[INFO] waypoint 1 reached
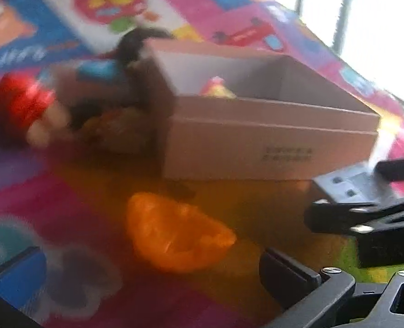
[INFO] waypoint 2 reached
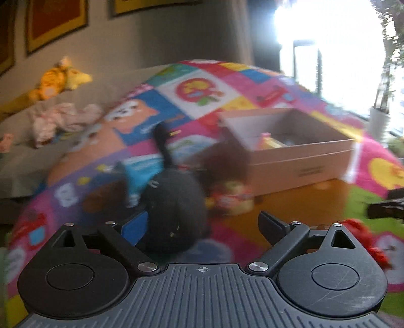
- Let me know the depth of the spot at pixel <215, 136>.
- 45.0 centimetres
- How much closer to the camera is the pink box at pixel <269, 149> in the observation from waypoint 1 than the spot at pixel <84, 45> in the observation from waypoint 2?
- 78.7 centimetres
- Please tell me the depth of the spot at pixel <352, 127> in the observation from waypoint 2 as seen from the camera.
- 48.1 centimetres
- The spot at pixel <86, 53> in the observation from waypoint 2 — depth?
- 109.4 centimetres
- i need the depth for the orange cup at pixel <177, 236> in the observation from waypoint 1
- 18.2 centimetres
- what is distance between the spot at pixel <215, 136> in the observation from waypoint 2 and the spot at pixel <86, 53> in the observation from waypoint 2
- 143.6 centimetres
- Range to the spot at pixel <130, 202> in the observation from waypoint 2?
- 21.4 centimetres
